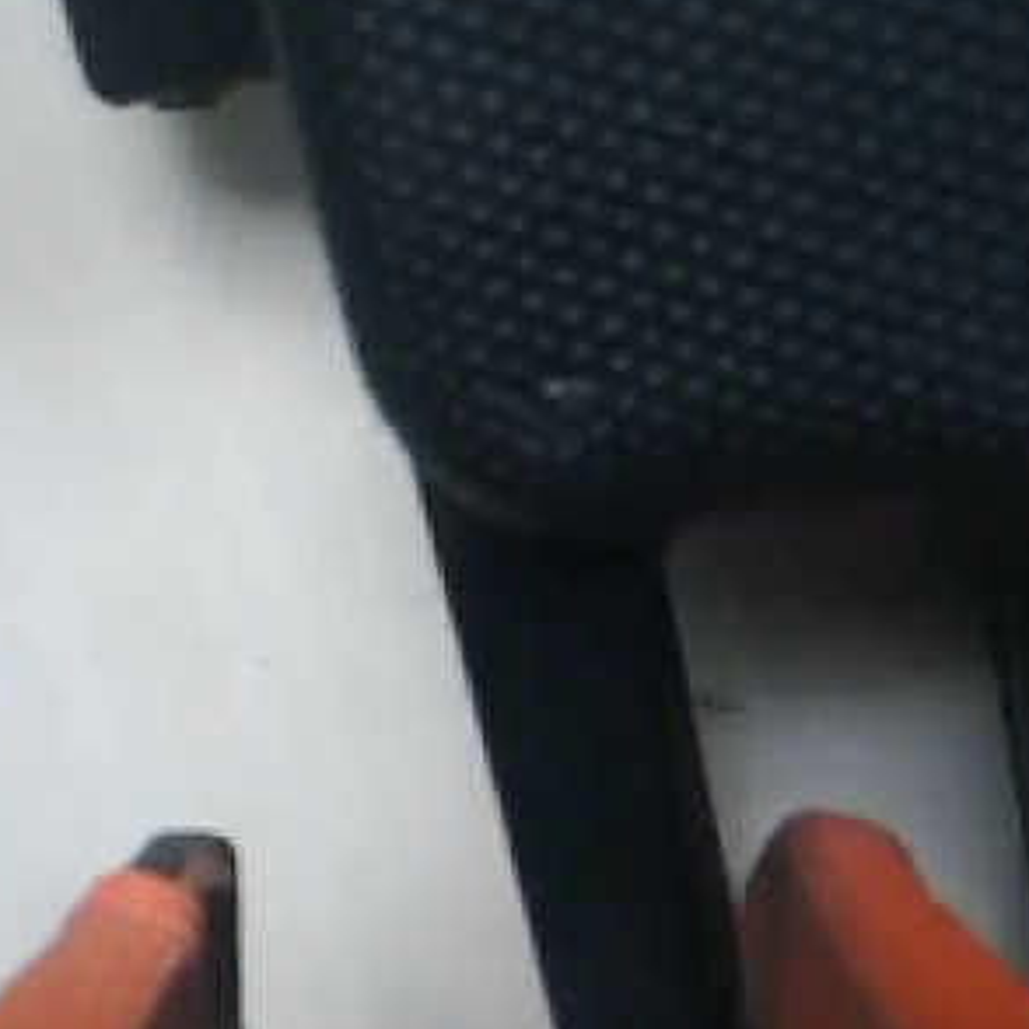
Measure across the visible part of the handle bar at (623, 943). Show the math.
True size ≈ 1.4 cm
Endpoints: (537, 965), (731, 917)
Size in the image = √((731 − 537)² + (965 − 917)²) = 200 px
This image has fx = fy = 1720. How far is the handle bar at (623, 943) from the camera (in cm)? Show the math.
Depth = focal length × true size ÷ size in the image = 1720 × 1.4 ÷ 200 = 12.0 cm
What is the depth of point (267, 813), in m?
0.165
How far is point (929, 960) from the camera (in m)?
0.097
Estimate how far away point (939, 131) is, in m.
0.099
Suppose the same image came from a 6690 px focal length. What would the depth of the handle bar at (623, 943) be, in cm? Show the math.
Depth = focal length × true size ÷ size in the image = 6690 × 1.4 ÷ 200 = 46.8 cm
